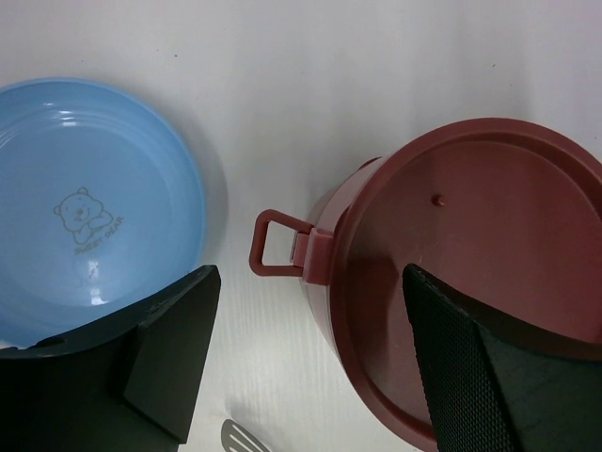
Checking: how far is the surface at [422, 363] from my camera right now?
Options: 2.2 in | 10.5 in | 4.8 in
4.8 in
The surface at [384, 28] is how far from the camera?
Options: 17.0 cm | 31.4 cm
31.4 cm
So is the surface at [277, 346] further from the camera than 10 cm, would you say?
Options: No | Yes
Yes
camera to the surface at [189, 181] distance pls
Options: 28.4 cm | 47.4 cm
28.4 cm
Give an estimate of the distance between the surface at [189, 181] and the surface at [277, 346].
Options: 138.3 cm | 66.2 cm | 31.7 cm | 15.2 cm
15.2 cm
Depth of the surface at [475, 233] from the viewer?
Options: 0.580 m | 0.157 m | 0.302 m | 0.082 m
0.157 m
